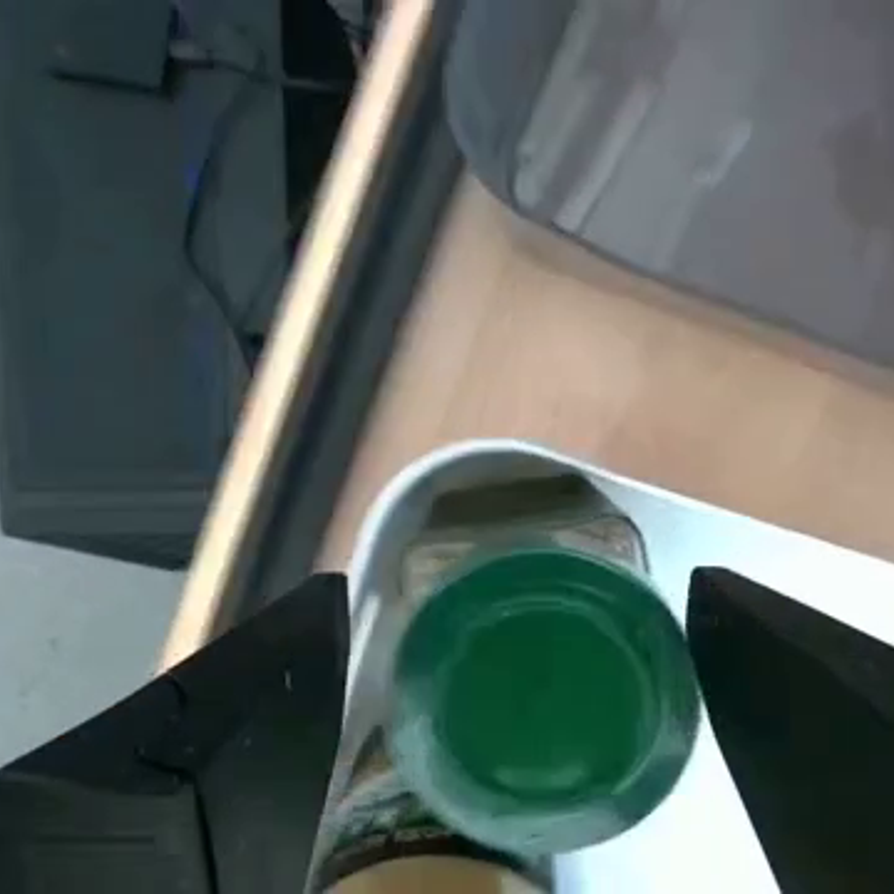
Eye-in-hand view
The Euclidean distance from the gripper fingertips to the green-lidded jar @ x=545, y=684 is 12 millimeters.
